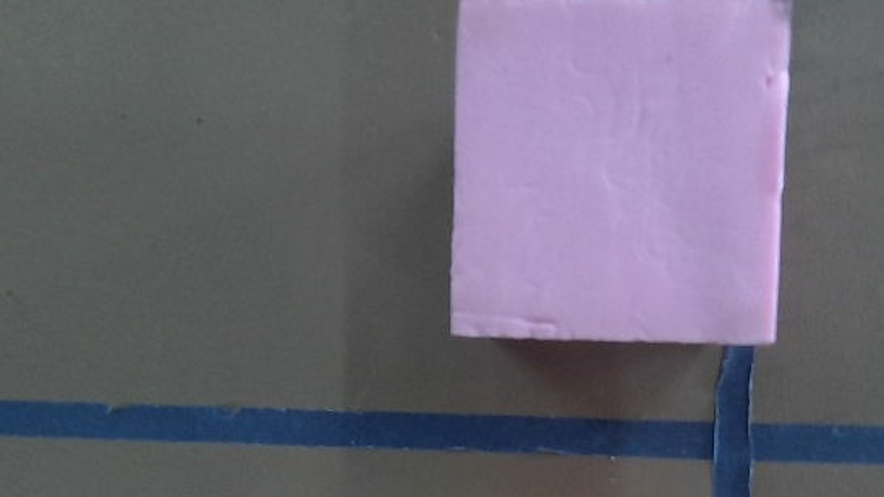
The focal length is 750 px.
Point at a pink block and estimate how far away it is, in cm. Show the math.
Location: (617, 172)
Edge pixels: (454, 162), (784, 171)
Size in pixels = sqrt((784 - 454)**2 + (171 - 162)**2) = 330 px
True size ~ 6.0 cm
Depth = focal length * true size / size in pixels = 750 * 6.0 / 330 = 13.6 cm
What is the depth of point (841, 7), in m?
0.192
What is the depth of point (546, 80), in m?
0.138
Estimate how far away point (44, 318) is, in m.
0.205
